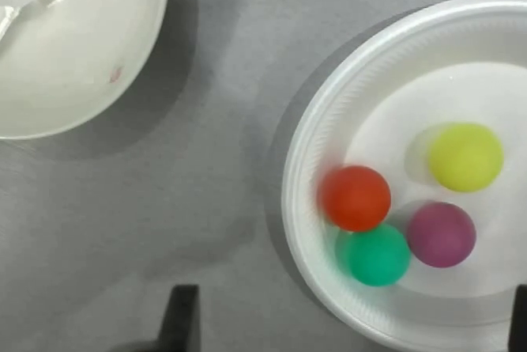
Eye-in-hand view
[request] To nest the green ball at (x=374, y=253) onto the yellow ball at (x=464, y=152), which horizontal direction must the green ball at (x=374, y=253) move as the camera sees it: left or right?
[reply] Right
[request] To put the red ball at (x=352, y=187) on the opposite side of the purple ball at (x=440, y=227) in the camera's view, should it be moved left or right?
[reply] Right
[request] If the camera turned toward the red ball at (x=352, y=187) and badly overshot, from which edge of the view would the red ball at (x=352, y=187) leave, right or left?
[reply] Left
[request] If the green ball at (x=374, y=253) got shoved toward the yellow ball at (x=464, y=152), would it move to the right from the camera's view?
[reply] Yes
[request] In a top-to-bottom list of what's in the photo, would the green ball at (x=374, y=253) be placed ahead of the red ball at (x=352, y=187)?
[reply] No
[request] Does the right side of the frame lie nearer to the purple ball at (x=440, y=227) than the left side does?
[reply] Yes
